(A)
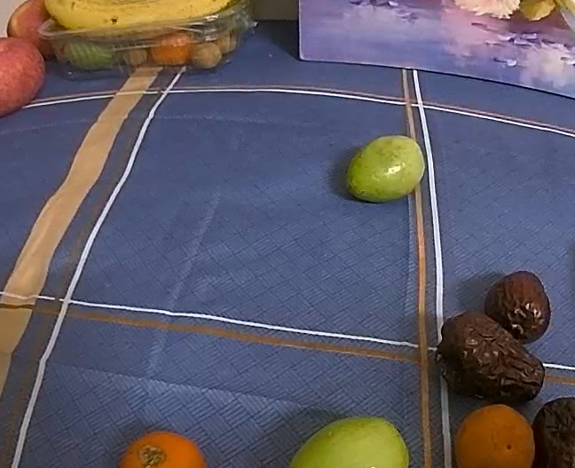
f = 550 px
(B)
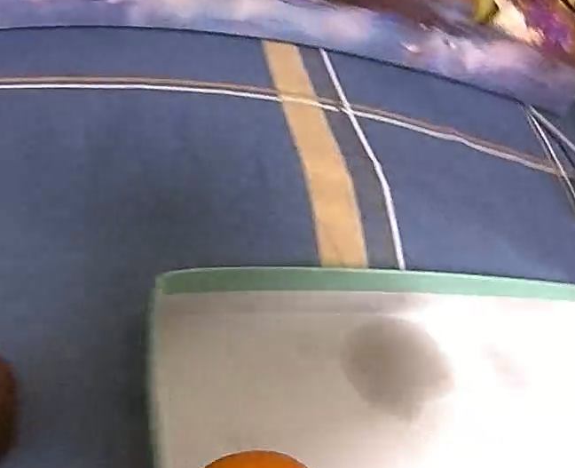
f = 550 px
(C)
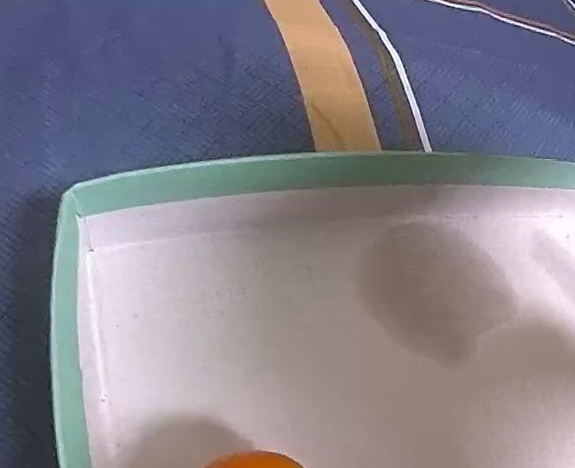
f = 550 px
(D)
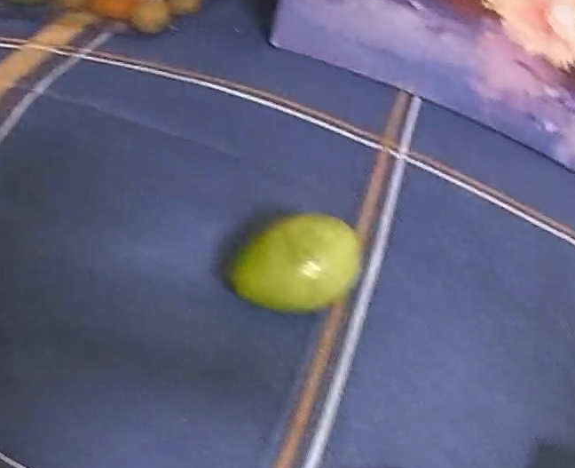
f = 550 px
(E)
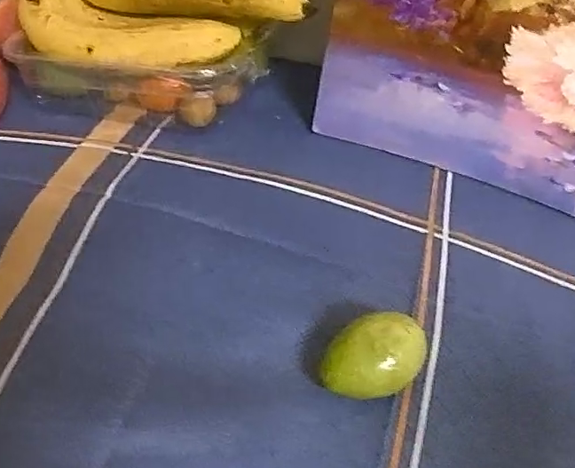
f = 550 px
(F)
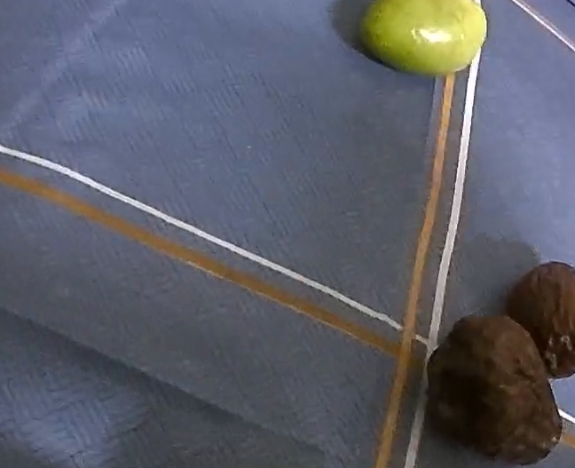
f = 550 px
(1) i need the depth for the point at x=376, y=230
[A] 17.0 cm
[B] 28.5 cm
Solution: A
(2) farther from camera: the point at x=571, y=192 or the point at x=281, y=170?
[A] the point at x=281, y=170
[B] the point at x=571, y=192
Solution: B
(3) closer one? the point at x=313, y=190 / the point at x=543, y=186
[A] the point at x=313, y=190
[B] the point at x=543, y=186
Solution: A
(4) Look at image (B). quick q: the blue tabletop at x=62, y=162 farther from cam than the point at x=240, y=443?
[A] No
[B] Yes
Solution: B
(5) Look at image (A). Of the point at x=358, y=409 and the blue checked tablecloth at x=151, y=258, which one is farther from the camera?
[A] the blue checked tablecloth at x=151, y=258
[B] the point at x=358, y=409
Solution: A
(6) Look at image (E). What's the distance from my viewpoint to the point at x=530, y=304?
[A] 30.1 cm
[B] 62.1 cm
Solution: A
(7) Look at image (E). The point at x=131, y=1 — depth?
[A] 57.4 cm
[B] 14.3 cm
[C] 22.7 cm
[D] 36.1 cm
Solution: D
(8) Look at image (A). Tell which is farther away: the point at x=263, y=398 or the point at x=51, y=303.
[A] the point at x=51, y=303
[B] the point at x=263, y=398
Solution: A
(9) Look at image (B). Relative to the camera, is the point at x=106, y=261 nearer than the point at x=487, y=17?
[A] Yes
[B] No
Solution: A
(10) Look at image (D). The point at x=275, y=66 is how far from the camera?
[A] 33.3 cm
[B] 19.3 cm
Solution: A
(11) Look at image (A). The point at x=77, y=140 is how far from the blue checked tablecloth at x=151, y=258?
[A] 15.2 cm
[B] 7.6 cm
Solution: A
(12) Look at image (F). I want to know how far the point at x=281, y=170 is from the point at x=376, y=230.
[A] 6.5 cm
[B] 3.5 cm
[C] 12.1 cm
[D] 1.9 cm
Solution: B
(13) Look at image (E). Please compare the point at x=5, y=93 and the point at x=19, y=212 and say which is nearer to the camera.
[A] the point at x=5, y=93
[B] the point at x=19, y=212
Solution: B
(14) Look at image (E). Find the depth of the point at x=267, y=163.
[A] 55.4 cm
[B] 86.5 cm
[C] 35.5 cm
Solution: C
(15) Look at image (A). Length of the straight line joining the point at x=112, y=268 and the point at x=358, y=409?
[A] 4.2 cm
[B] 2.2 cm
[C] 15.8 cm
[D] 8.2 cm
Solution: C
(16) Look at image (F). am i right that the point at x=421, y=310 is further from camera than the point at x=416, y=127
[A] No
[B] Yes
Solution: A
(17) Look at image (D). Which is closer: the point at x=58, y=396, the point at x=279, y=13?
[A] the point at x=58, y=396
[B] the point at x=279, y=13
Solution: A
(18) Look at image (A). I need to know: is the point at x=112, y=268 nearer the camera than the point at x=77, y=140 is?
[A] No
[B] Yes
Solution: B
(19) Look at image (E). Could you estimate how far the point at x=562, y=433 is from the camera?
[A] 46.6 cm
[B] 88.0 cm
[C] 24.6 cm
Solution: C
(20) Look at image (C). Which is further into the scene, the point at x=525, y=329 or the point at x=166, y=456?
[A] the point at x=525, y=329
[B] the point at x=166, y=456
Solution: A
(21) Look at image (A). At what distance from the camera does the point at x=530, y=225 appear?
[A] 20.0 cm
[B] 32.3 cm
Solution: B
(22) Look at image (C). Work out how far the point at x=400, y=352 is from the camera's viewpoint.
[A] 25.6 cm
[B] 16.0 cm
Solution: B
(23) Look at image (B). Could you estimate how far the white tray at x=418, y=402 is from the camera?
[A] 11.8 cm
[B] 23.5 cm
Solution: B
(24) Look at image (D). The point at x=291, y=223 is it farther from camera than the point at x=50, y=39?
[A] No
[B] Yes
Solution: A
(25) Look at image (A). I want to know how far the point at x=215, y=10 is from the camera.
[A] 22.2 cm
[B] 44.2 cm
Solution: B
